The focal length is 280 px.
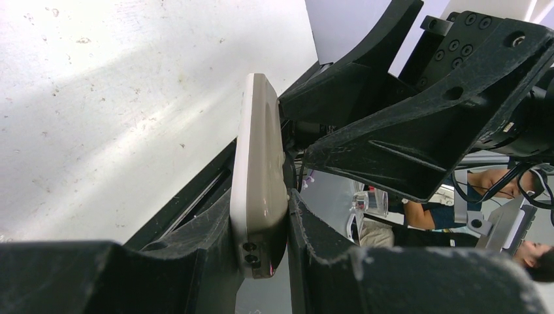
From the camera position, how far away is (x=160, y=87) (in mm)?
280

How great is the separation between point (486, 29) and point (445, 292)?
0.582 ft

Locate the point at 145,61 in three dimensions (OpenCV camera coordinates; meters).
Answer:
(-0.123, -0.094, 0.265)

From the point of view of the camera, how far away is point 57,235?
200mm

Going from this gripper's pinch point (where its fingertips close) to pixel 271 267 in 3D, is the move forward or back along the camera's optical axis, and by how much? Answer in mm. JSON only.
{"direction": "back", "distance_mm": 36}

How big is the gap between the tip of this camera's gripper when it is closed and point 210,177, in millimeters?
208

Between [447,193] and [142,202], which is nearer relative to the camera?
[142,202]

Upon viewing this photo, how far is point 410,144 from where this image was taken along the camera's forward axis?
6.25 inches

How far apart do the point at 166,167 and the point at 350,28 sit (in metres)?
0.574

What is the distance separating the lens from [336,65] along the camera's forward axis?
0.202 meters

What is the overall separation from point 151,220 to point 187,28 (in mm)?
210

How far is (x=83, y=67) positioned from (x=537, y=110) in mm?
332

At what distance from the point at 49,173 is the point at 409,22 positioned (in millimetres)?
271

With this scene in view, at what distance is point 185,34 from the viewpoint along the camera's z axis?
1.019 feet

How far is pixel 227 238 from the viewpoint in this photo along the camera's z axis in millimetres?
95

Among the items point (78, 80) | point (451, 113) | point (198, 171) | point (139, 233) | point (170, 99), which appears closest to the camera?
point (451, 113)

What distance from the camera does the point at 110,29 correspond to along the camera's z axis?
0.778 feet

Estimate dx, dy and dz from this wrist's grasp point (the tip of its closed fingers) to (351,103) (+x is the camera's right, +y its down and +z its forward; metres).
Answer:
(0.063, -0.060, 0.065)

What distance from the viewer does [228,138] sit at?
37.1cm

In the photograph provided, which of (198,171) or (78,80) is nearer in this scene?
(78,80)

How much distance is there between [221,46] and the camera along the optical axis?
36.2 centimetres

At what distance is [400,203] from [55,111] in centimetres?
145.3

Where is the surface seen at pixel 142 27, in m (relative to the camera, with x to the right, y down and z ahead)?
(-0.125, -0.125, 0.264)

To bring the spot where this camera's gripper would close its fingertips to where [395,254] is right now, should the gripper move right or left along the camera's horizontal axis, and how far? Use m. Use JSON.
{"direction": "right", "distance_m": 0.019}

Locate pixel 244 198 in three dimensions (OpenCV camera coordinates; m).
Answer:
(-0.011, 0.014, 0.103)

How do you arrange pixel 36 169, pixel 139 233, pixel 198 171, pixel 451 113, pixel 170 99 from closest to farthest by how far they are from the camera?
pixel 451 113 < pixel 36 169 < pixel 139 233 < pixel 170 99 < pixel 198 171
